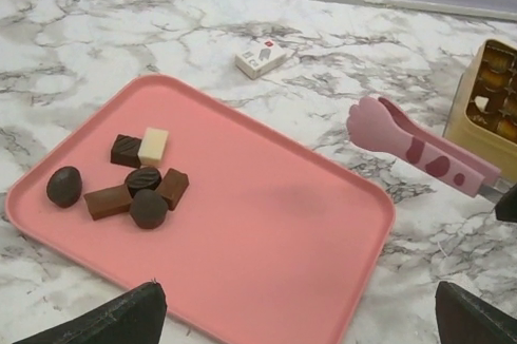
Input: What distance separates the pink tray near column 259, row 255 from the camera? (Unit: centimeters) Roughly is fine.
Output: 42 cm.
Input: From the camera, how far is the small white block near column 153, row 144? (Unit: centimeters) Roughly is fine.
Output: 43 cm.
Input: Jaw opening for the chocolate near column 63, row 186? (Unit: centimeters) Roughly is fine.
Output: 3 cm.
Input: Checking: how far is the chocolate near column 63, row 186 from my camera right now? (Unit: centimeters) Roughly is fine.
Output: 38 cm.
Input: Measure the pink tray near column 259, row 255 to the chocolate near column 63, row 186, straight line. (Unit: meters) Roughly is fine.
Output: 0.17 m.
